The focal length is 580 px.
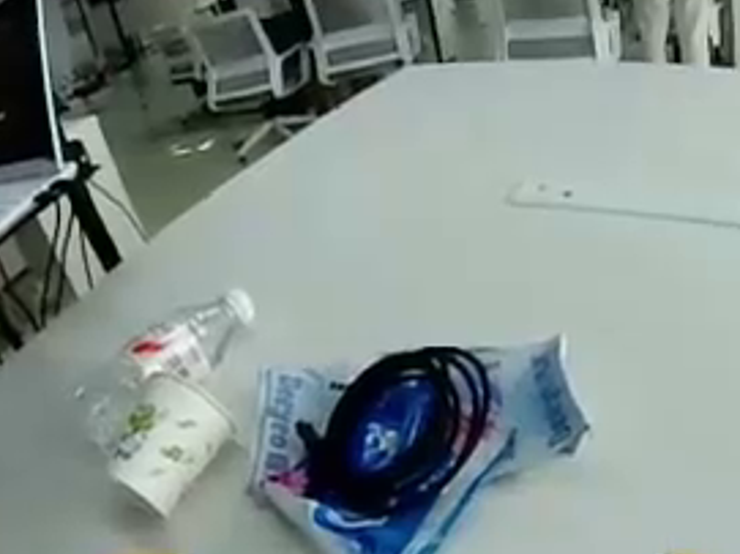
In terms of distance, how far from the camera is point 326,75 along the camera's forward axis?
2972 millimetres

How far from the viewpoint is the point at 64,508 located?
0.364m

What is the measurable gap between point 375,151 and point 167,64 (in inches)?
185.38

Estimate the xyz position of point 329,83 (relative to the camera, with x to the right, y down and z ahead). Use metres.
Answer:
(-0.230, -1.055, 3.013)

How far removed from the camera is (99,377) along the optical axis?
1.623 feet

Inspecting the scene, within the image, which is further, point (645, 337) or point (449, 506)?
point (645, 337)

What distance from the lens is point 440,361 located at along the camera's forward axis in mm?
334

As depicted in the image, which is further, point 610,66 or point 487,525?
point 610,66

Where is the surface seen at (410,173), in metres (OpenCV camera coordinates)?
(0.050, -0.130, 0.712)

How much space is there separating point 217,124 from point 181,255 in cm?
388.6

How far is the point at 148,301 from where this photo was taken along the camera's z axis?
23.52 inches

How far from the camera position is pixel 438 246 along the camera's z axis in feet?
1.791

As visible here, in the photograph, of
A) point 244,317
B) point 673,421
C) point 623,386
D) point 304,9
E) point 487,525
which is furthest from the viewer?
point 304,9

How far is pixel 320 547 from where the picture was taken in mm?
301

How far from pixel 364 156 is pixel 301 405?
1.614 feet

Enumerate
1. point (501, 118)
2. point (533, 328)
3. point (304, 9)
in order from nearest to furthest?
1. point (533, 328)
2. point (501, 118)
3. point (304, 9)

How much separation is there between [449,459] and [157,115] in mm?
5170

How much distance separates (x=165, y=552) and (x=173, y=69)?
497.7 centimetres

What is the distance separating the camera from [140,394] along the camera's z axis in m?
0.362

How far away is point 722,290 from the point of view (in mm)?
395

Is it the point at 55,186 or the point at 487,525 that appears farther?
the point at 55,186

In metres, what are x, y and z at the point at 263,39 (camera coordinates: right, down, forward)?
(-0.587, -1.288, 2.908)

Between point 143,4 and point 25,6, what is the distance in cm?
537.1
